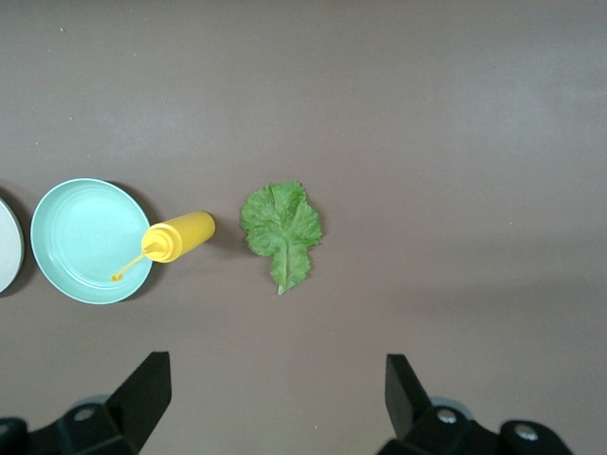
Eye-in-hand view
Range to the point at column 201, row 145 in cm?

approximately 55 centimetres

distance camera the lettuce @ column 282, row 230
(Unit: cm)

approximately 54 centimetres

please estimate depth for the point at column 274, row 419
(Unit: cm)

approximately 62 centimetres

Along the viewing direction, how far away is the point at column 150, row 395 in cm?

approximately 13 centimetres

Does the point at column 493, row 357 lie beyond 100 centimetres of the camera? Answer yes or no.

no

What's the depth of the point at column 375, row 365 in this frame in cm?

approximately 58 centimetres

